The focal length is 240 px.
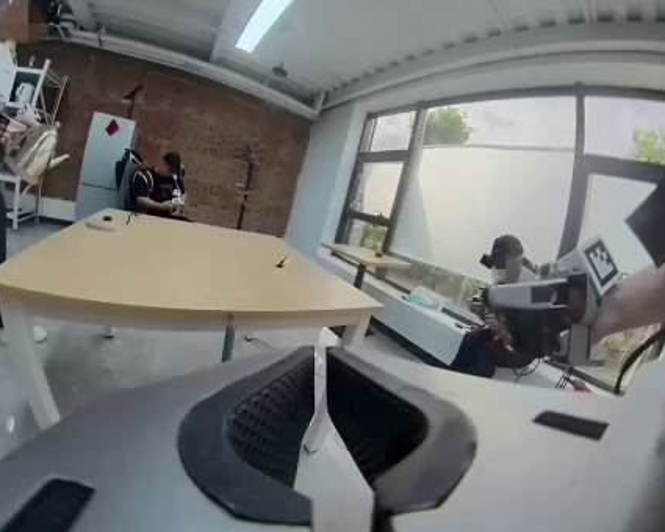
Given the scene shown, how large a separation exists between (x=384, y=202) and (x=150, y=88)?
10.755 ft

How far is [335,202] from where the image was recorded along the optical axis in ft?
10.04

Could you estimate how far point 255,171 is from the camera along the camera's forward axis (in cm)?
317.9

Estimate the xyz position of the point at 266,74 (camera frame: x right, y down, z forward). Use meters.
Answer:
(-0.909, -2.735, 2.658)

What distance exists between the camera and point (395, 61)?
1995 mm

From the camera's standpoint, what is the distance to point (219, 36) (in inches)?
64.87

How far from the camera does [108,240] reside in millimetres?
530

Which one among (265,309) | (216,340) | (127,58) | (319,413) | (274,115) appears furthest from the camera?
(274,115)

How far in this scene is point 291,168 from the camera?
3.50 metres

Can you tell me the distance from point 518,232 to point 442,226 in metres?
0.70

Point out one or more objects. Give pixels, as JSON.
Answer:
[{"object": "thin pale pole", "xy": [318, 393]}]

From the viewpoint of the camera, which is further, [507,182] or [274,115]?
[274,115]

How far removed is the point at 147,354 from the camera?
991 millimetres

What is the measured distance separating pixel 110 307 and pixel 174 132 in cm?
317.0

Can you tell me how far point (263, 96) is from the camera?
2.73 metres

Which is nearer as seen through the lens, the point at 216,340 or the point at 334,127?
the point at 216,340

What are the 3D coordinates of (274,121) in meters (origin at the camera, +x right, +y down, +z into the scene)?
(-0.852, -2.172, 3.084)

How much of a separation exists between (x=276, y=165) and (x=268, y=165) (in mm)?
129
